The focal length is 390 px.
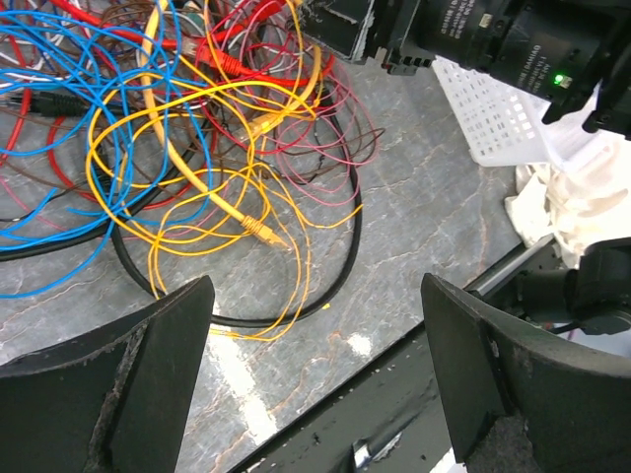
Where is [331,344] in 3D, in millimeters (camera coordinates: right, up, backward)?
(9, -91, -331)

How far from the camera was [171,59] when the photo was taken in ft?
0.929

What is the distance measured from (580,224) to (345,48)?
17.78 inches

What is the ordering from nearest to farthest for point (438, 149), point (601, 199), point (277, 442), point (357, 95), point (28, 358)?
point (28, 358)
point (277, 442)
point (357, 95)
point (438, 149)
point (601, 199)

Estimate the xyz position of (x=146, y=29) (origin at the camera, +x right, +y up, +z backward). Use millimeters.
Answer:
(-117, 140, -255)

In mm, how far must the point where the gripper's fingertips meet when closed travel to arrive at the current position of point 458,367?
60

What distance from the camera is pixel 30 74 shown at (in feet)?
0.760

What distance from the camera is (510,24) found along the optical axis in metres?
0.217

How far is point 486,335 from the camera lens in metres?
0.092

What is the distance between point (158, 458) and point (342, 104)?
0.343m

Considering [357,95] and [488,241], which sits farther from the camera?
[488,241]

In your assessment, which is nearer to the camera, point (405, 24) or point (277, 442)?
point (405, 24)

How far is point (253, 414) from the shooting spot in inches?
11.23

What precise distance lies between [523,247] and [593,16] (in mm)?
360

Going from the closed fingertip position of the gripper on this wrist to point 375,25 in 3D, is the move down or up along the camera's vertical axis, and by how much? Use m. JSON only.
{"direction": "up", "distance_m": 0.157}

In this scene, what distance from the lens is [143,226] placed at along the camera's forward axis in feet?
0.874

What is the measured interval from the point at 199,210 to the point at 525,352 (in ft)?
0.793

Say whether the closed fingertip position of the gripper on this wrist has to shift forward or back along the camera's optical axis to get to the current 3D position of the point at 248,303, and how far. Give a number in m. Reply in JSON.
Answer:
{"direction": "forward", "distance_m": 0.148}

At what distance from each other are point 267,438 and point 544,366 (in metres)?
0.266

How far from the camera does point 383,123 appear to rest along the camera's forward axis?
1.334ft

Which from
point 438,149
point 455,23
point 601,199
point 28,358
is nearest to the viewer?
point 28,358

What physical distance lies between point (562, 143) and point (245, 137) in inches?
15.22

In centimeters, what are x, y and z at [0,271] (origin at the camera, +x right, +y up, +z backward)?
(-18.6, -1.9, -22.1)

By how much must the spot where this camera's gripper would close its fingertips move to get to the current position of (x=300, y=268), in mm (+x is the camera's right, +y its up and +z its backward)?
(-16, -7, -177)

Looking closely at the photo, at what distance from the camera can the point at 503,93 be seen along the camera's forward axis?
0.385 m

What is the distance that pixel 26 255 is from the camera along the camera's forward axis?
0.224m
